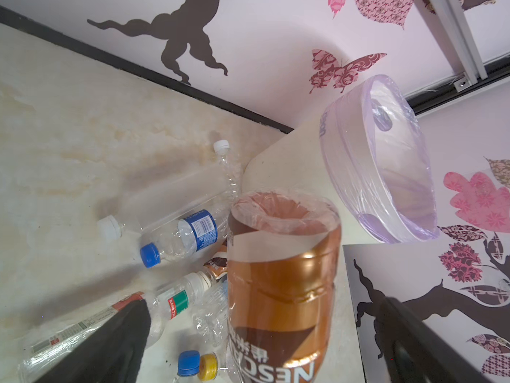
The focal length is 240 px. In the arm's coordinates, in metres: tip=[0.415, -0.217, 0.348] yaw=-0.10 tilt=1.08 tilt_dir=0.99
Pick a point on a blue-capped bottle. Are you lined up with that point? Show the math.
Blue-capped bottle: at (188, 361)
Going straight down, the gripper lands at: (95, 303)
Gap right in the image ~ 0.126 m
Gap up in the image ~ -0.072 m
Image right, in the arm's axes = (cos(yaw), sin(yaw)) = (cos(-0.10), sin(-0.10)) = (0.995, -0.100)
Image up, in the arm's axes = (-sin(yaw), cos(yaw)) = (0.100, 0.995)
Move = gap right * image right + gap up * image up = 0.126 * (0.995, -0.100) + (-0.072) * (0.100, 0.995) = (0.118, -0.084) m
New position = tip + move = (0.415, -0.217) + (0.118, -0.084) = (0.533, -0.301) m
Length of the move = sqrt(0.118**2 + (-0.084)**2) = 0.145 m
Lined up (within 0.02 m)? 0.145 >= 0.02, so no
